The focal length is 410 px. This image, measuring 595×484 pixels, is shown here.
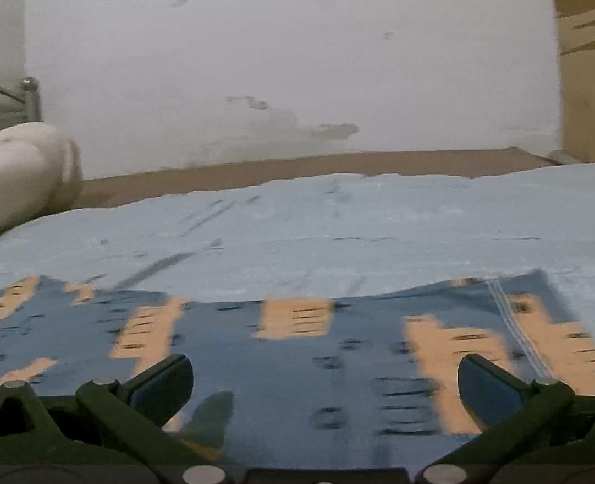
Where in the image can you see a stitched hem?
(513, 320)

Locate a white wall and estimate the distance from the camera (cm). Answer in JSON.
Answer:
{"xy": [288, 22], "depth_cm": 132.1}

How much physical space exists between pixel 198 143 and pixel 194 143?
18mm

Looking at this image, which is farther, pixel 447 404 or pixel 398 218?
pixel 398 218

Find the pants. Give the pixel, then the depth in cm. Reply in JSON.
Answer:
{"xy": [299, 364], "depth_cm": 19.4}

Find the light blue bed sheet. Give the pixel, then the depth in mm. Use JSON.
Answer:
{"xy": [376, 221], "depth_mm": 423}

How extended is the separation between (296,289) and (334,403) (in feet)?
0.467

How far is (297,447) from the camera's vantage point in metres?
0.142

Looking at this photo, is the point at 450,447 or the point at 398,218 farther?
the point at 398,218

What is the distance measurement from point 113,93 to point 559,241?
175.4 cm

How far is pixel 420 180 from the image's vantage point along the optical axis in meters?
0.551

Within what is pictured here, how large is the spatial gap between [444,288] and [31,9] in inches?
90.06

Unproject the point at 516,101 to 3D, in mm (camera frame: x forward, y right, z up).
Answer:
(1212, 747, 493)

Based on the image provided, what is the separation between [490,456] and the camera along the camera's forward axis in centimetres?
5.8

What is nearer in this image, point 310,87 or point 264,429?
point 264,429

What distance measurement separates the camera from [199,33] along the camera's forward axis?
4.610ft

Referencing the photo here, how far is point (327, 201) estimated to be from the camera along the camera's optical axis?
19.86 inches

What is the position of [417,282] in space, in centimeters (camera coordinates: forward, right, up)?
(28.3, 8.5, -2.9)

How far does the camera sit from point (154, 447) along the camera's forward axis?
0.064 metres

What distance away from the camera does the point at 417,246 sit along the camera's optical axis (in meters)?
0.351

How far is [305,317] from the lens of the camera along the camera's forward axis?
0.244 m
